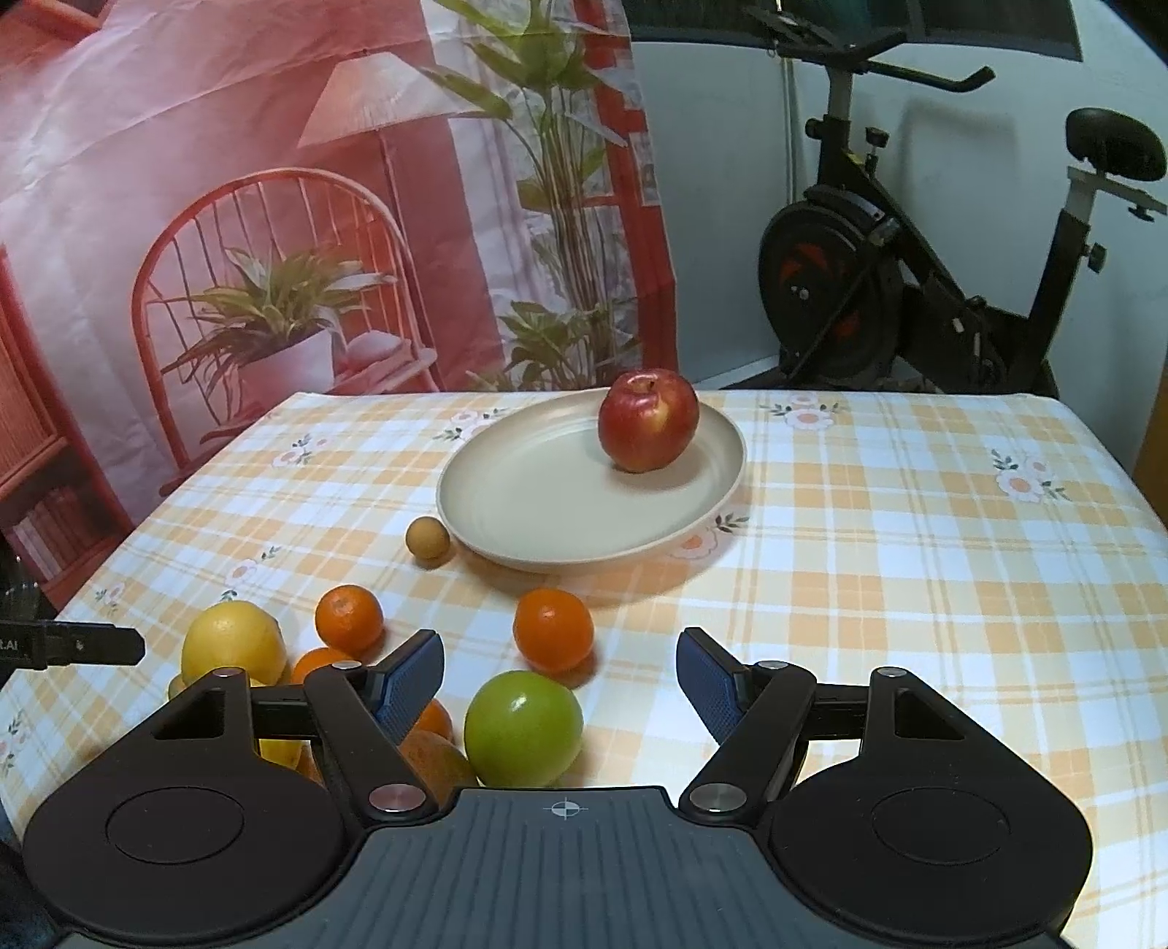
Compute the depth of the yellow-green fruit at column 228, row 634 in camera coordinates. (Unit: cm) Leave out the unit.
23.6
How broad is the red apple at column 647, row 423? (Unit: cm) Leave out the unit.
6.2
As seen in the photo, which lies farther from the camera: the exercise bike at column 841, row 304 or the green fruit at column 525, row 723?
exercise bike
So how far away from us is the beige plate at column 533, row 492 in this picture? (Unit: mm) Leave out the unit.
360
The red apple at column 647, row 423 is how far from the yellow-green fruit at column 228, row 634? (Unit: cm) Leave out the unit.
26.1
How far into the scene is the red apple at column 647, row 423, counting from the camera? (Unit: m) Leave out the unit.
0.319
